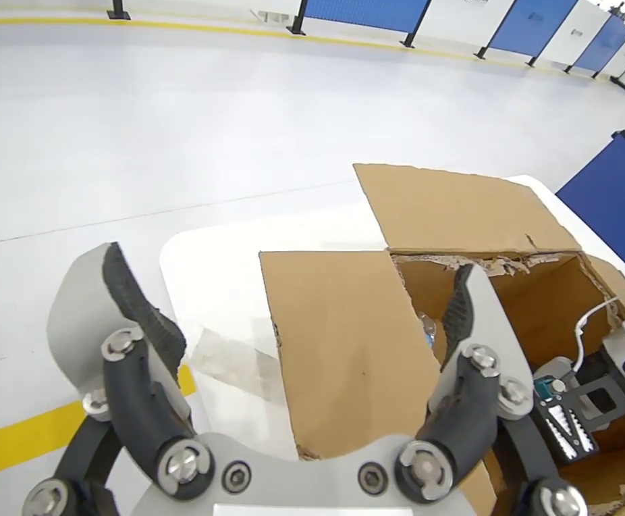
From the camera, how far is the spot at (158, 57)?
Options: 0.85 meters | 1.87 meters
Answer: 1.87 meters
Distance of the spot at (565, 213) relative to the spot at (470, 65)?
Options: 0.46 meters | 0.92 meters | 1.83 meters | 3.64 meters
Answer: 3.64 meters
Which sits closer to the camera, the spot at (298, 423) or the spot at (565, 213), in this frame?
Options: the spot at (298, 423) | the spot at (565, 213)
Answer: the spot at (298, 423)
